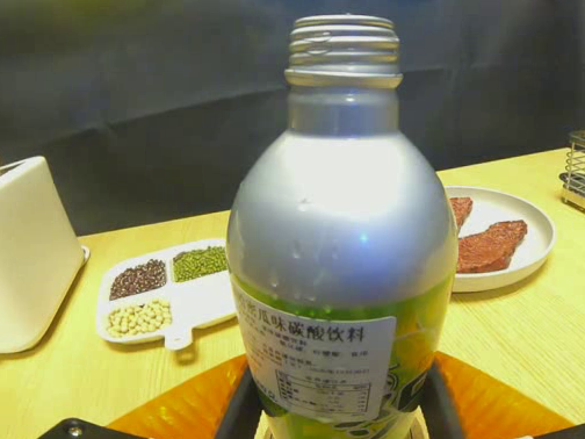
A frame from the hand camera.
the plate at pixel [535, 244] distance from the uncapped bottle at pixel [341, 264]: 31.7cm
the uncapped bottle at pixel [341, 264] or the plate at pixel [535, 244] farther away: the plate
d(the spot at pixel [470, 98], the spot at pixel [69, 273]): 70.0cm
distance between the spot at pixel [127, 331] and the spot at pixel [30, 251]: 13.2cm
